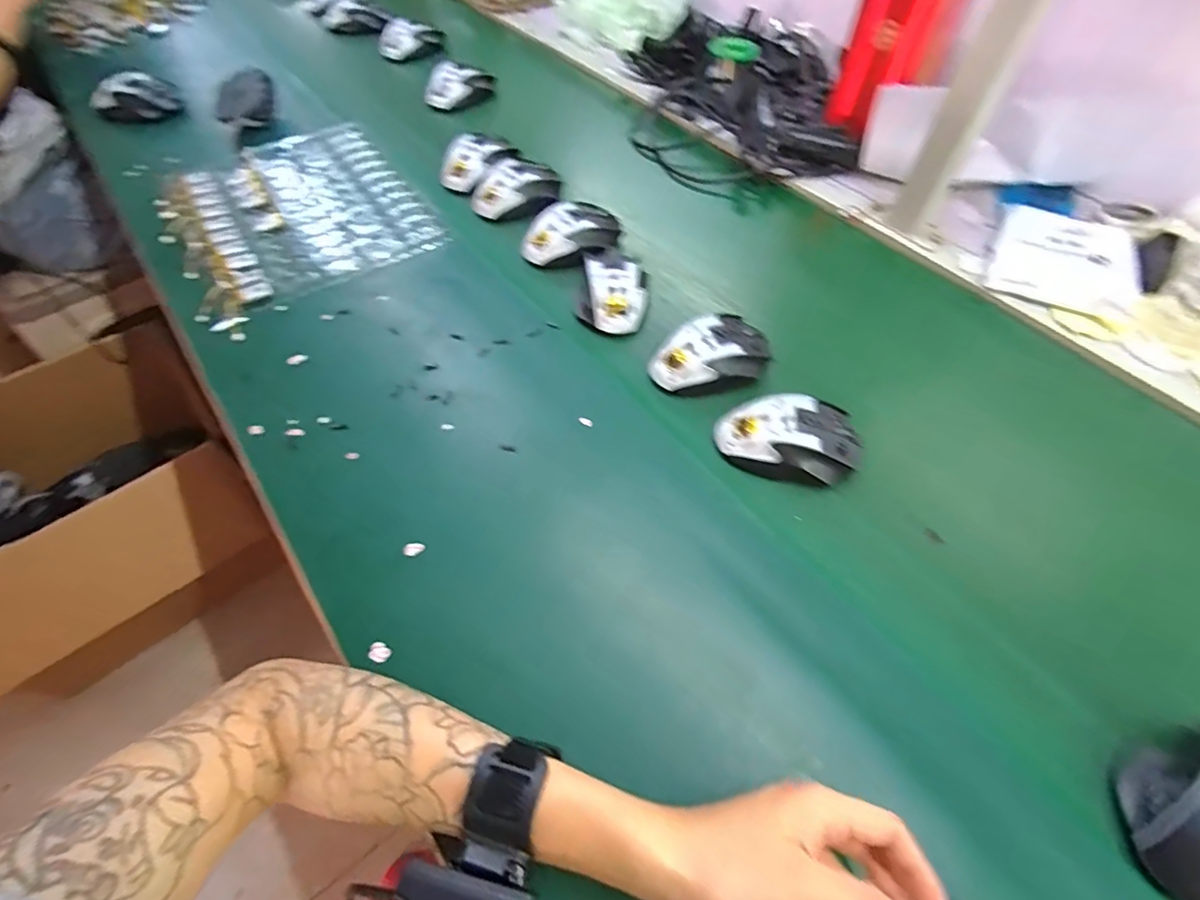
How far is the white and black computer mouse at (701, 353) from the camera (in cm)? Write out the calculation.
Opposite edges: (647, 366), (769, 345)
True span ~ 11.6 cm
Span in the image = sqrt((769 - 647)**2 + (366 - 345)**2) = 124 px
Focal length ~ 540 px
Distance = focal length * true span / span in the image = 540 * 11.6 / 124 = 50.5 cm
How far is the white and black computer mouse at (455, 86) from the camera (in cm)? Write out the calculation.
Opposite edges: (425, 87), (495, 87)
True span ~ 10.6 cm
Span in the image = 495 - 425 = 70 px
Distance = focal length * true span / span in the image = 540 * 10.6 / 70 = 81.8 cm
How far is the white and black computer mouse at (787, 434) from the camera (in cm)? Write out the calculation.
Opposite edges: (713, 426), (862, 448)
True span ~ 12.7 cm
Span in the image = sqrt((862 - 713)**2 + (448 - 426)**2) = 151 px
Distance = focal length * true span / span in the image = 540 * 12.7 / 151 = 45.4 cm
